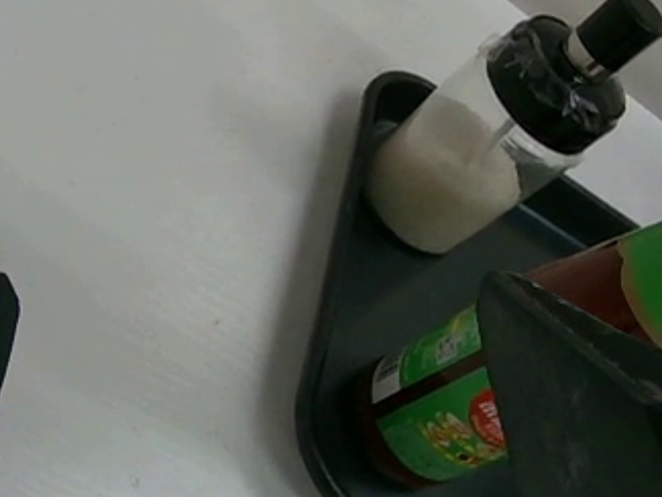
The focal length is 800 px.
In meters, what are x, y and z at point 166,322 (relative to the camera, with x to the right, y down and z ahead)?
(-0.060, 0.027, 0.288)

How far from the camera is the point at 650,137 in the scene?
23.97 inches

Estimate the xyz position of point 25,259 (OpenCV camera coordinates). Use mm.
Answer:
(-105, 4, 266)

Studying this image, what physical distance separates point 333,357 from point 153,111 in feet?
0.419

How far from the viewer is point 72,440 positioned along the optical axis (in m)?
0.248

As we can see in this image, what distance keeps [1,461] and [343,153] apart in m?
0.220

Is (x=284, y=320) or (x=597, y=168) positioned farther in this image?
(x=597, y=168)

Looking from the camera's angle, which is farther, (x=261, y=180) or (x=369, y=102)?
(x=369, y=102)

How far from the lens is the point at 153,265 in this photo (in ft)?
0.970

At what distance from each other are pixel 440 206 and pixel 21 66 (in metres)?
0.188

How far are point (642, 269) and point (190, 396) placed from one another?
6.01 inches

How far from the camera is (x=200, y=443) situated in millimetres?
274

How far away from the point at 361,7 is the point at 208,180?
0.616 feet

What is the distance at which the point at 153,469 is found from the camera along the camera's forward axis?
0.260 m

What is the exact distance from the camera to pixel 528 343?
126 millimetres

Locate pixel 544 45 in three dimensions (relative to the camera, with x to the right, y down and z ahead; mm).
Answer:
(85, -81, 319)

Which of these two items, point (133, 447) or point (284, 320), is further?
point (284, 320)

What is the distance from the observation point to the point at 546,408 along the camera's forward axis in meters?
0.119

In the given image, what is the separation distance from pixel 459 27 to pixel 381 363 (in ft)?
0.943

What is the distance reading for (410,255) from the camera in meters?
0.385

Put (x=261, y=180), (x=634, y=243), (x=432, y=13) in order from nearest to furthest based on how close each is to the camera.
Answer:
(x=634, y=243) < (x=261, y=180) < (x=432, y=13)

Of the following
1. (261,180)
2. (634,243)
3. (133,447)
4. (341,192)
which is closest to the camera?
(634,243)

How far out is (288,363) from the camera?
1.025 ft
